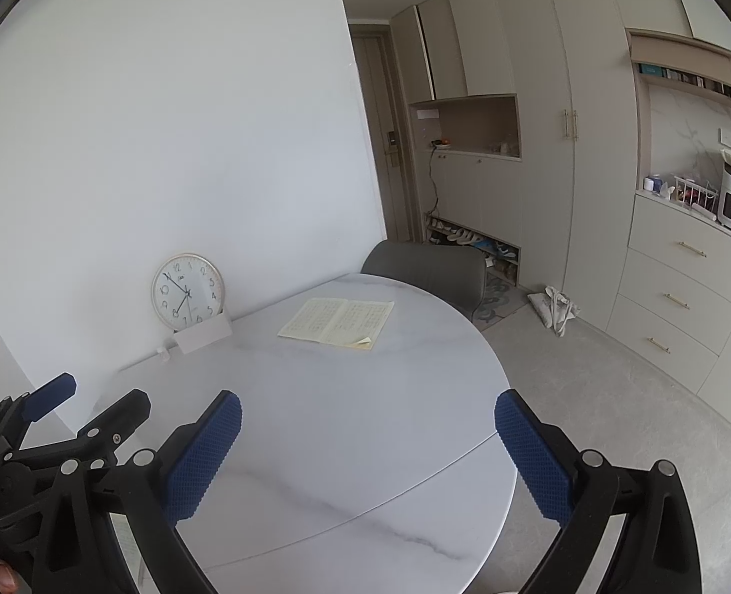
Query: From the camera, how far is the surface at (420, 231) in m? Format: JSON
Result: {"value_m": 3.04}
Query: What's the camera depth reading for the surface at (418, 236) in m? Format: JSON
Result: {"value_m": 3.09}
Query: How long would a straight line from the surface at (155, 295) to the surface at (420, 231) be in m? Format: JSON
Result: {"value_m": 2.62}
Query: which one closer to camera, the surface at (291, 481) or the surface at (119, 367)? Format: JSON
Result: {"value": "surface at (291, 481)"}
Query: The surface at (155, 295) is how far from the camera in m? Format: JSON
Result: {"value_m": 0.83}
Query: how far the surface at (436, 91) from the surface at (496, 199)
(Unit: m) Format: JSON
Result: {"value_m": 1.02}
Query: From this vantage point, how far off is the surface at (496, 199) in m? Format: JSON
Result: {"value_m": 2.02}
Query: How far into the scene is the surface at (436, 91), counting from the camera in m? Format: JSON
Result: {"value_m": 2.03}
